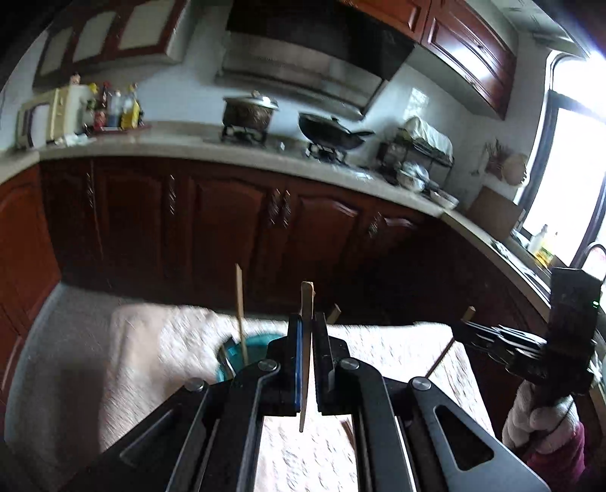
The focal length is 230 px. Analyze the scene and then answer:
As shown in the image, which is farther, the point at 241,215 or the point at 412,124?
the point at 412,124

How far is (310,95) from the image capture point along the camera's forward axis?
102.1cm

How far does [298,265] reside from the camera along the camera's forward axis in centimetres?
101.8

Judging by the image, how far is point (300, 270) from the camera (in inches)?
40.91

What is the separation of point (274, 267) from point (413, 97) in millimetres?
1376

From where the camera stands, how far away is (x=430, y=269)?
1.046m

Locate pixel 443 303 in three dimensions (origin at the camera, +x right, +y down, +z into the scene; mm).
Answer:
(669, 207, 944)

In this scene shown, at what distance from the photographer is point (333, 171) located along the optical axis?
0.783 metres

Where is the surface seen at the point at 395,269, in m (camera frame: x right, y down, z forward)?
(0.489, 0.052, 1.160)

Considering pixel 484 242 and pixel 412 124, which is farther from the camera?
pixel 412 124

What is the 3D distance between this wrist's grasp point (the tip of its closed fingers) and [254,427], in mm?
80

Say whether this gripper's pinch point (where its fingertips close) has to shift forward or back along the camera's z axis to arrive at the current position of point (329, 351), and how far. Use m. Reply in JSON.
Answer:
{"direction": "back", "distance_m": 0.044}

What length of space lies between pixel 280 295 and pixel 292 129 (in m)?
0.904

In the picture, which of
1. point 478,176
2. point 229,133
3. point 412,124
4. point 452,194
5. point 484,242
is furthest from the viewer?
point 452,194

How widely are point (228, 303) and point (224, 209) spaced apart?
0.488 metres

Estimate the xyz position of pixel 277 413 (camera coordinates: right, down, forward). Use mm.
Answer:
(-8, 51, 65)

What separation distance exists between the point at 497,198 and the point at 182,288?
74.52 inches

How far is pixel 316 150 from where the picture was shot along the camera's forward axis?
3.347ft

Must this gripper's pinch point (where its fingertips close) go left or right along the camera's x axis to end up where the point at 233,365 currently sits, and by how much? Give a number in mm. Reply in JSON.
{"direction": "left", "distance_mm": 96}

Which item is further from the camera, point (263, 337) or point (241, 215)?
point (241, 215)

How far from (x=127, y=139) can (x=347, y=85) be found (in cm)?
109.4

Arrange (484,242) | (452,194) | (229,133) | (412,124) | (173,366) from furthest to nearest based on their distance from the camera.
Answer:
(452,194)
(412,124)
(229,133)
(484,242)
(173,366)

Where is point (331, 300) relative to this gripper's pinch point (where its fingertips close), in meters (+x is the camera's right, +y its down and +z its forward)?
(0.153, 0.179, 1.063)

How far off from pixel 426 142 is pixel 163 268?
152.6 cm

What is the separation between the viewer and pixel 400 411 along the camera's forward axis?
0.063 metres

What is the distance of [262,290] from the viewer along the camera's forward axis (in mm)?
1065

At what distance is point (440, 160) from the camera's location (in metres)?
1.196
